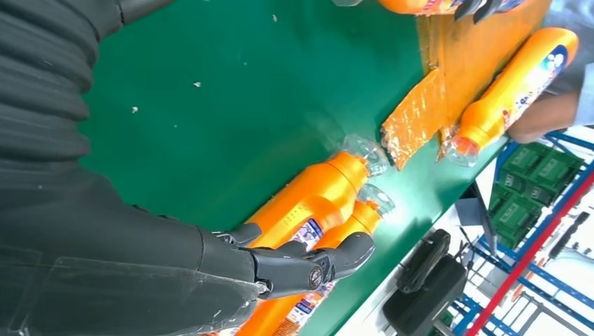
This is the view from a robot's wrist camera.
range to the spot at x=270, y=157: 33.5 centimeters
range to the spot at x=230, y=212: 33.8 centimeters
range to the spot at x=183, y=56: 23.3 centimeters
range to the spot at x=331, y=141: 38.6 centimeters
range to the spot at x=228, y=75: 26.3 centimeters
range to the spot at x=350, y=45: 33.1 centimeters
